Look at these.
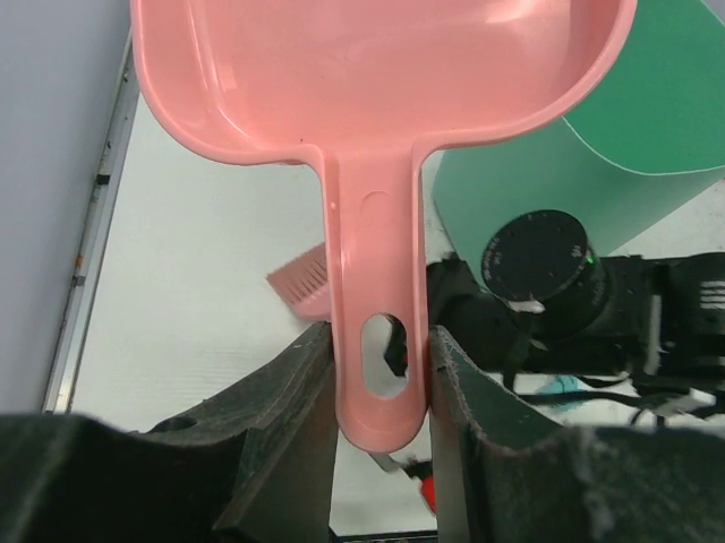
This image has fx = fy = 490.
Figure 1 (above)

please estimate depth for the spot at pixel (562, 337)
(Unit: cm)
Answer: ~26.2 cm
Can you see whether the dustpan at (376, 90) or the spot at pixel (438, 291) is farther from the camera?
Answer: the spot at pixel (438, 291)
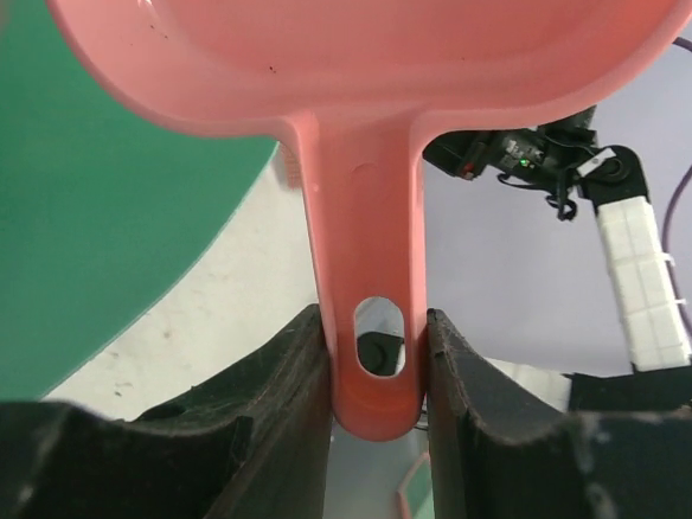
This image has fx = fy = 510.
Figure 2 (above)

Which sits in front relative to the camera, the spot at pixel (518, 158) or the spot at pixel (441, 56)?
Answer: the spot at pixel (441, 56)
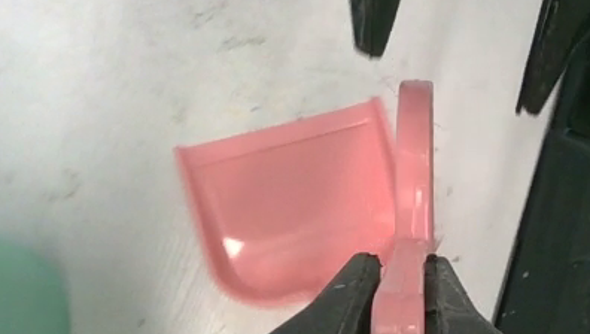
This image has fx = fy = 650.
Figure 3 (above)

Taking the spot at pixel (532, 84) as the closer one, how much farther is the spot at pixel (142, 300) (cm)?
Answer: ~23.0 cm
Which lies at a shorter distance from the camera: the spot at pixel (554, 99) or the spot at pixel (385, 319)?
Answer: the spot at pixel (385, 319)
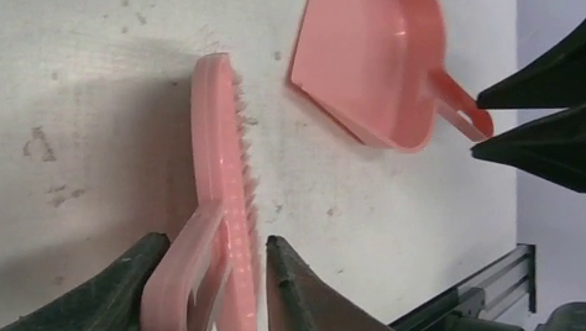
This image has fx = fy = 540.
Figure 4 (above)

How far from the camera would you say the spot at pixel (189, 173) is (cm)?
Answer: ~25.3 cm
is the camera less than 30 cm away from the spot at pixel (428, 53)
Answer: no
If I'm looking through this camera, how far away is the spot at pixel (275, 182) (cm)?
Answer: ~30.5 cm
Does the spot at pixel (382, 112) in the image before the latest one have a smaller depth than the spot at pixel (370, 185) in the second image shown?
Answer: no
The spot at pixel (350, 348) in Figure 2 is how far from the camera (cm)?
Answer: ~12.7 cm
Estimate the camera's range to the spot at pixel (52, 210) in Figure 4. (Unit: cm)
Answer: ~19.5 cm
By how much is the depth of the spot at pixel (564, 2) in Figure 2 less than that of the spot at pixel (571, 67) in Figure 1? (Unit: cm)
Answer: 2.9 cm
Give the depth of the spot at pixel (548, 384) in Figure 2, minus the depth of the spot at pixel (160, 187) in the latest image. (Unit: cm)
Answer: 27.0 cm
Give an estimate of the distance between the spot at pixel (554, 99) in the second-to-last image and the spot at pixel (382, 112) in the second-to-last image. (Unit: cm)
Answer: ~13.7 cm
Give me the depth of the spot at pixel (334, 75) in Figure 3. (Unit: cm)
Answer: ~47.8 cm
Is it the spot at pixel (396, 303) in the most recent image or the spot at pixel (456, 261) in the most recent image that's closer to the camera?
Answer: the spot at pixel (396, 303) in the most recent image
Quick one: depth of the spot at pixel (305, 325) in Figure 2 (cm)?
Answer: ~12.2 cm
